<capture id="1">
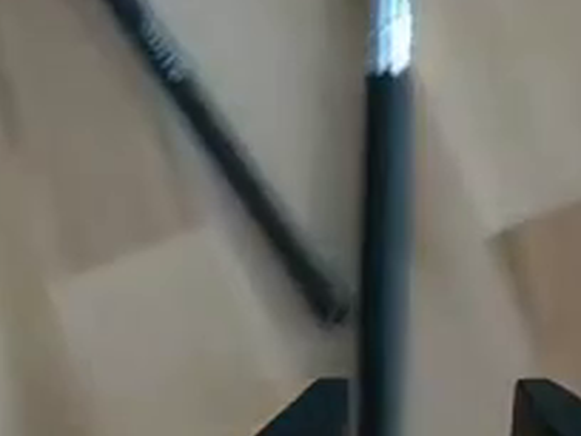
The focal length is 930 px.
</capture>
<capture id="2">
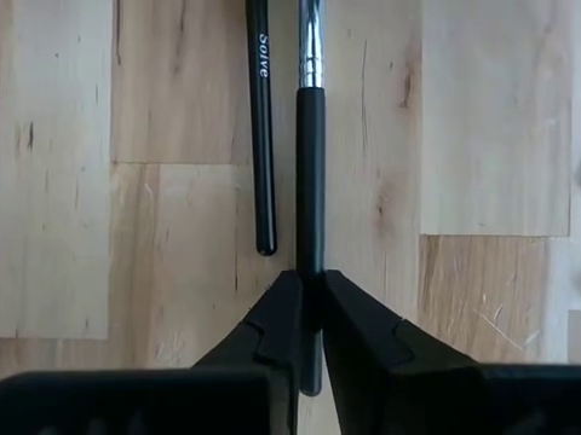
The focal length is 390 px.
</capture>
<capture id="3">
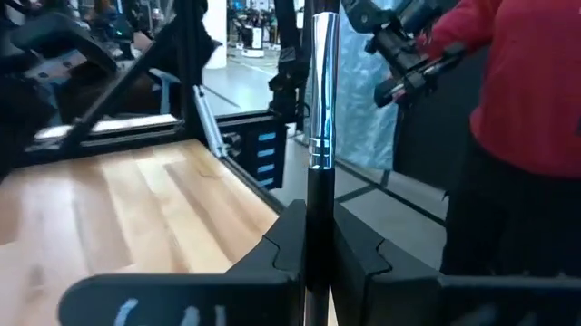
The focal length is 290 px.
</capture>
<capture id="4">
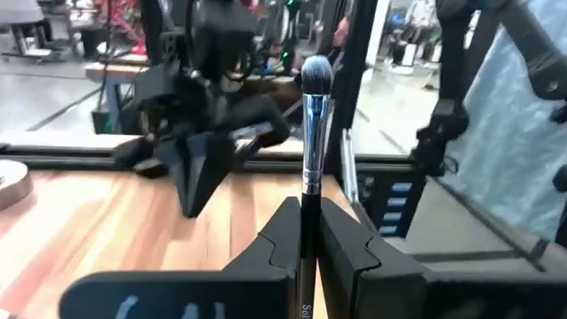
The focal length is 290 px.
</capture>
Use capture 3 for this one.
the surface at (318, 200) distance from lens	3.4in.
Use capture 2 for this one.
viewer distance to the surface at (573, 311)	3.8in.
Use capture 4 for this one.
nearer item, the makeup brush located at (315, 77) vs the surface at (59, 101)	The makeup brush located at (315, 77).
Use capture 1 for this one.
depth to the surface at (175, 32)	6.4in.
